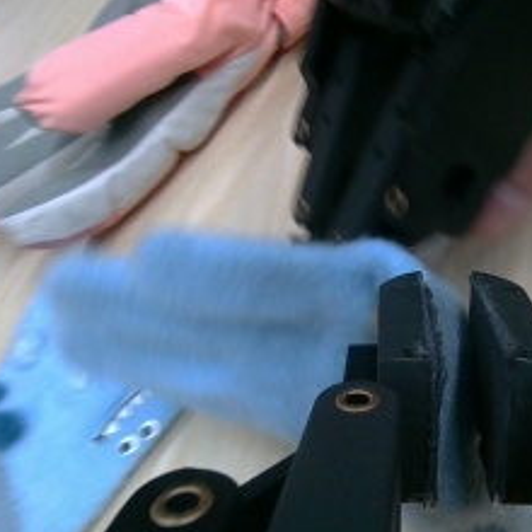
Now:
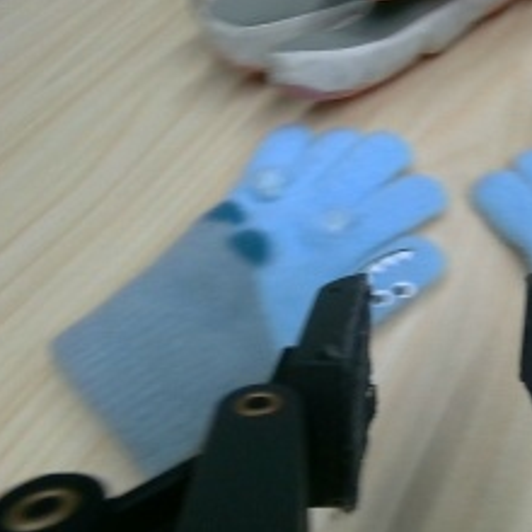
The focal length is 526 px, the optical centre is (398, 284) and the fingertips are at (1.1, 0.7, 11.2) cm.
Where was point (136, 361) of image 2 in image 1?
out of view
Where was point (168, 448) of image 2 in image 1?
out of view
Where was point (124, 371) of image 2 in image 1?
out of view
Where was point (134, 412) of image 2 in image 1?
out of view
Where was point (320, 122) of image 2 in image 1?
[96, 256]
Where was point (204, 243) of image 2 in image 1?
out of view
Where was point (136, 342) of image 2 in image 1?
out of view
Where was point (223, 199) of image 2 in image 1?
out of view
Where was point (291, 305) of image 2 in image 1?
[46, 478]
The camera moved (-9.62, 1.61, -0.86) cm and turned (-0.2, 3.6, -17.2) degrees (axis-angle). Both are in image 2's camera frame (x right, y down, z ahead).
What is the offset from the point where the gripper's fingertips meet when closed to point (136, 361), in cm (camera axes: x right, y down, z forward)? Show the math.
In image 1: out of view, so can't triangulate
Estimated depth ~ 13.9 cm
Right of the camera = (x - centre x) * depth / focal length = (136 - 398) * 13.9 / 526 = -6.9 cm
Down from the camera = (y - centre y) * depth / focal length = (361 - 284) * 13.9 / 526 = 2.0 cm
Offset = (right, down, depth) - fingertips = (-6.9, 2.0, 13.9) - (1.1, 0.7, 11.2) = (-8.0, 1.3, 2.7) cm
Would the fingertips close on that exact spot? no
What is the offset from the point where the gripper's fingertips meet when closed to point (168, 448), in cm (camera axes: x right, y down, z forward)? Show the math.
In image 1: out of view, so can't triangulate
Estimated depth ~ 13.1 cm
Right of the camera = (x - centre x) * depth / focal length = (168 - 398) * 13.1 / 526 = -5.7 cm
Down from the camera = (y - centre y) * depth / focal length = (448 - 284) * 13.1 / 526 = 4.1 cm
Offset = (right, down, depth) - fingertips = (-5.7, 4.1, 13.1) - (1.1, 0.7, 11.2) = (-6.8, 3.4, 1.9) cm
Would the fingertips close on that exact spot? no
